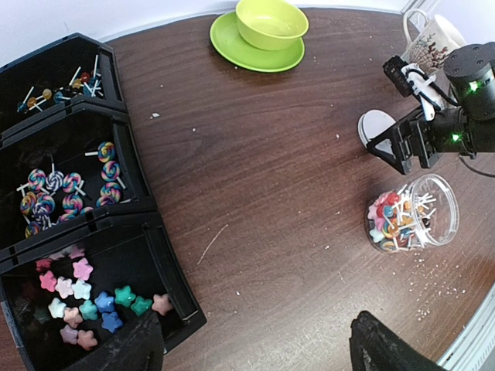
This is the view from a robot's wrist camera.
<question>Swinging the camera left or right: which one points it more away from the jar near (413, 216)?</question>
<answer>left</answer>
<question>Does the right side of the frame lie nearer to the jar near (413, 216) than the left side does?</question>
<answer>yes</answer>
